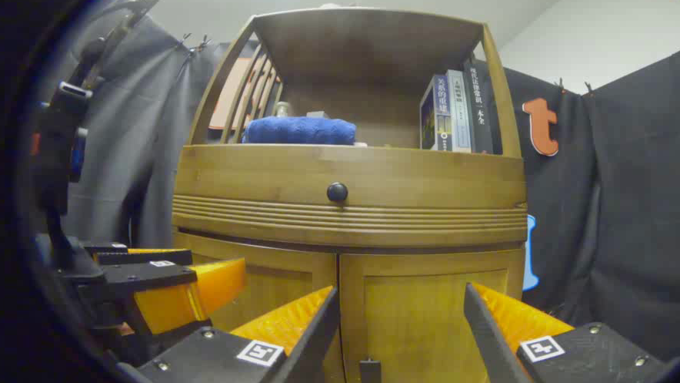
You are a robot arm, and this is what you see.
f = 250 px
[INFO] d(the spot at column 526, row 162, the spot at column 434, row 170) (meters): 0.659
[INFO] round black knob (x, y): column 337, row 193
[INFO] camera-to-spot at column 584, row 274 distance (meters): 0.579
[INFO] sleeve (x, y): Not found
